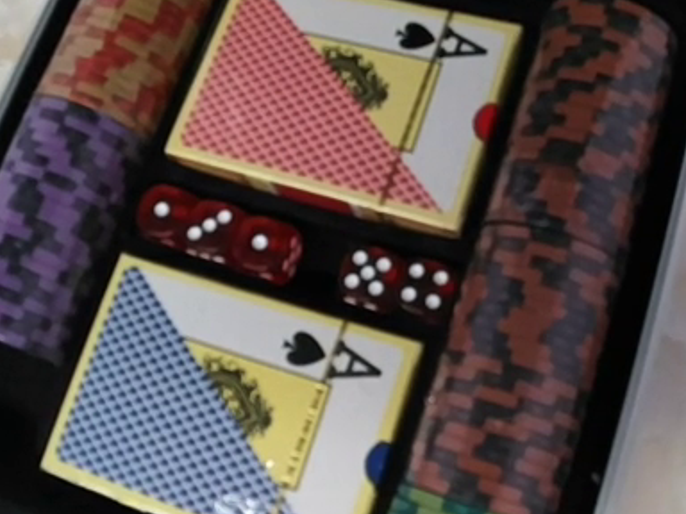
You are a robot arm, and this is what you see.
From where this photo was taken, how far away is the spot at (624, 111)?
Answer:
22.6 centimeters or so.
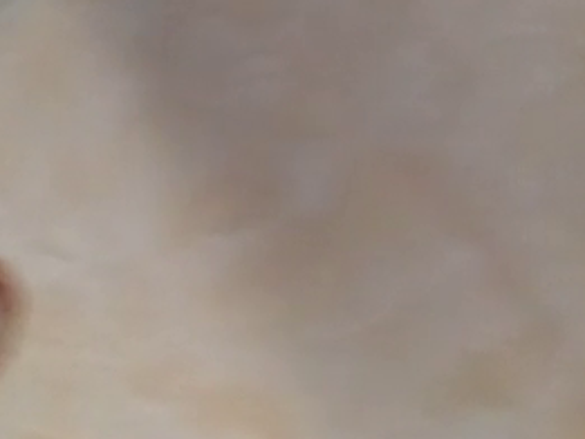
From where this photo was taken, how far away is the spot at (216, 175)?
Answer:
28.4 centimeters or so.
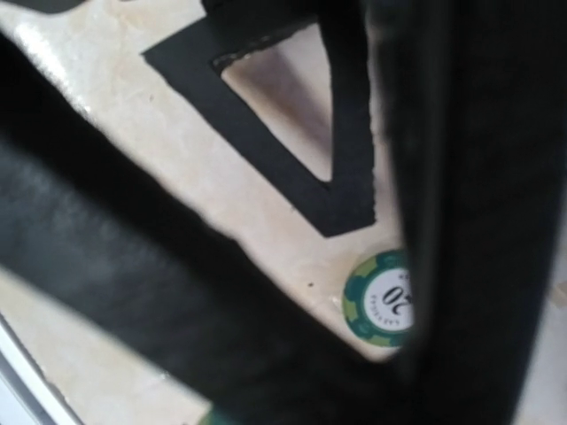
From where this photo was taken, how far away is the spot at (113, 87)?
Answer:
16.8 centimeters or so.
